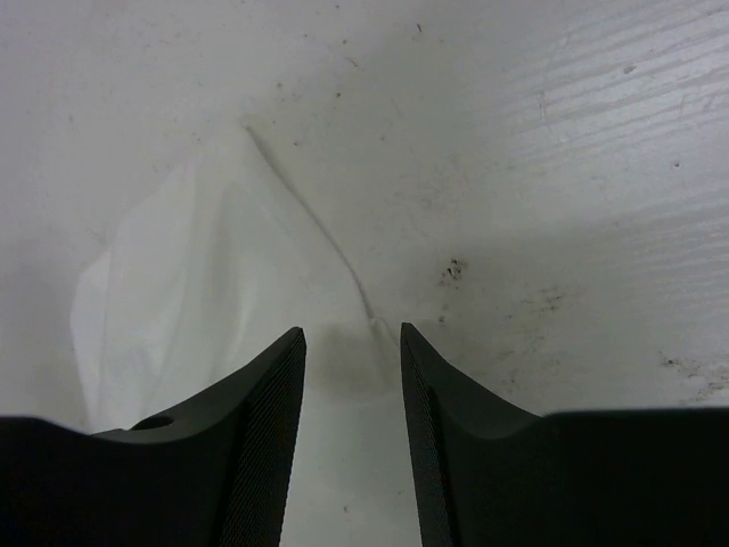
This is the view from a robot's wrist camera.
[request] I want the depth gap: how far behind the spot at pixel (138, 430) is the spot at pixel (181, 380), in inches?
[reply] 6.2
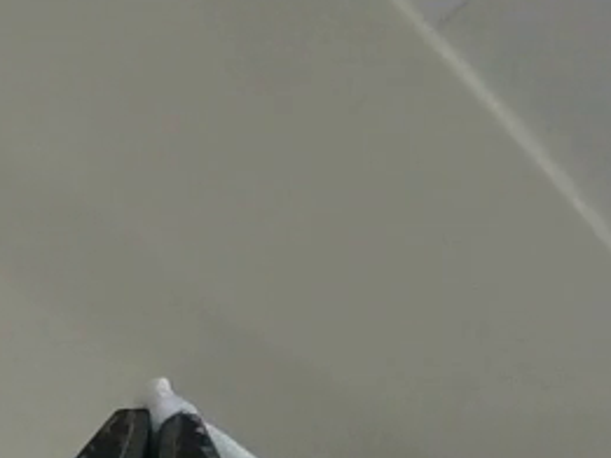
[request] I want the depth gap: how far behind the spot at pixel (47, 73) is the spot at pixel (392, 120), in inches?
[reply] 3.5
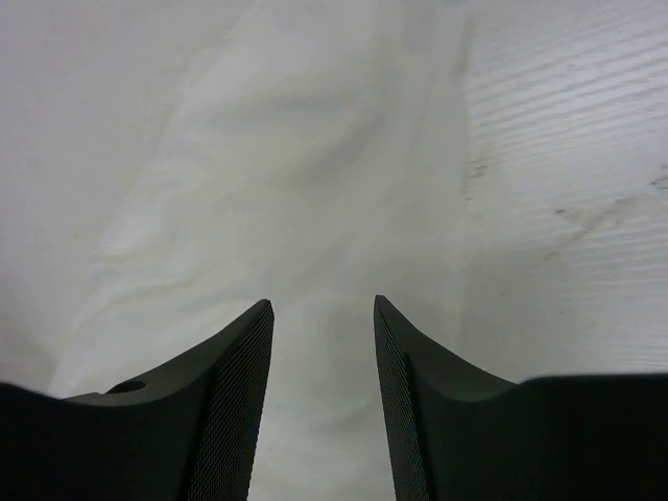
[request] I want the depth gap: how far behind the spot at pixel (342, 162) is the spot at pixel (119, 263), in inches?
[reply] 2.9
